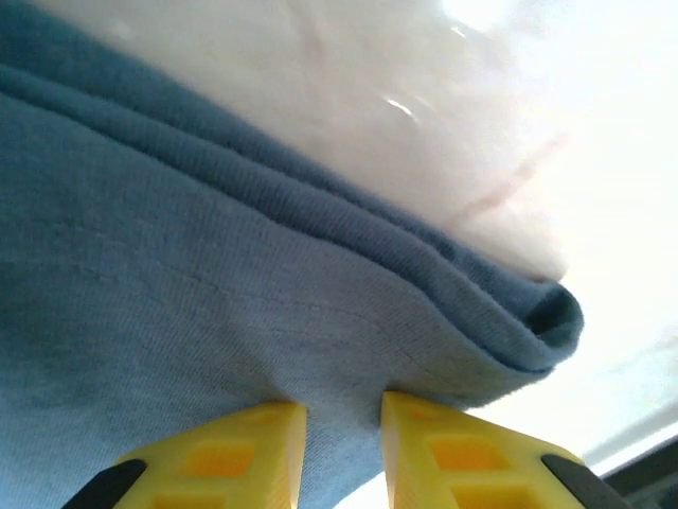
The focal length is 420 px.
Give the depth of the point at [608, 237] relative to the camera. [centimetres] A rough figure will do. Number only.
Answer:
7
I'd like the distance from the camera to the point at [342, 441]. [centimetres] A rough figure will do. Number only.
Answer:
9
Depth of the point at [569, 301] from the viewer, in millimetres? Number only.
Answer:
76
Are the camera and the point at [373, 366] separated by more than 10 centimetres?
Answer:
no
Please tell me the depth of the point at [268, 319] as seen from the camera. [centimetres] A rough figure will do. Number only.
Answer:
7
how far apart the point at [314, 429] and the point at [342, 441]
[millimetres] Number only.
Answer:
8
